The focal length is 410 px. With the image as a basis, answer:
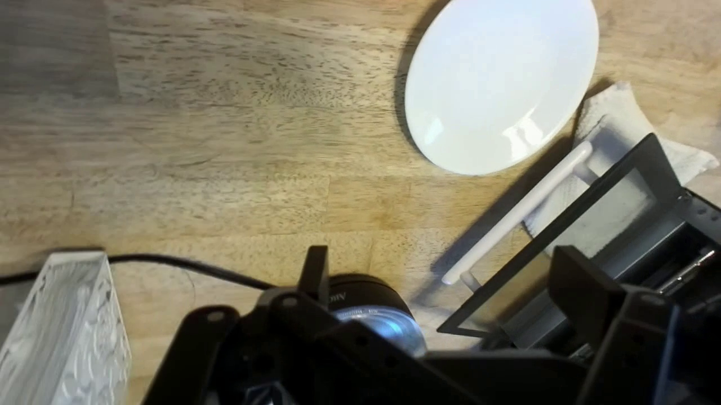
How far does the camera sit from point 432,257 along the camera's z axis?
1.522ft

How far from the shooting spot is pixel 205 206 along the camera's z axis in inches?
13.76

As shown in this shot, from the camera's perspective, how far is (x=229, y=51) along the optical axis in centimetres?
28.5

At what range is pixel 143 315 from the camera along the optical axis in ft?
1.313

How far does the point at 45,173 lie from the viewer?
0.982 feet

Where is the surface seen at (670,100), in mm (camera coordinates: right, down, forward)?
(315, -106, 423)

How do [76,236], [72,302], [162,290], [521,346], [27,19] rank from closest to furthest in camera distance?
[27,19]
[72,302]
[76,236]
[162,290]
[521,346]

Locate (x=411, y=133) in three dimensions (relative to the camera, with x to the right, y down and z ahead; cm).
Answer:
(4.1, -6.0, 34.8)

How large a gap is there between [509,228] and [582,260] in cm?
29.6

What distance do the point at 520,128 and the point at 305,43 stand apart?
212 millimetres

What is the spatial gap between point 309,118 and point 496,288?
10.25 inches

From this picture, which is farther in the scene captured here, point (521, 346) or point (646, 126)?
point (521, 346)

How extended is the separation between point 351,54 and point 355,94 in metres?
0.031

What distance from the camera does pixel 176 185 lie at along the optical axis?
33.2cm

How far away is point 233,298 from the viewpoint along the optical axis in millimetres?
418

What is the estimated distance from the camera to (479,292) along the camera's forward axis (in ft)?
1.406

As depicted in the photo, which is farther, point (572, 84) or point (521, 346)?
point (521, 346)

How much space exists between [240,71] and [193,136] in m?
0.062

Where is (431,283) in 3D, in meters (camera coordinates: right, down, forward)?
(0.082, 0.094, 0.490)

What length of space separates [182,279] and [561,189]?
1.252 ft

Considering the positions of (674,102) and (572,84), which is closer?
(572,84)

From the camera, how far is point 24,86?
0.869 ft

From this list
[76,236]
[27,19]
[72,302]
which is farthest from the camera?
[76,236]
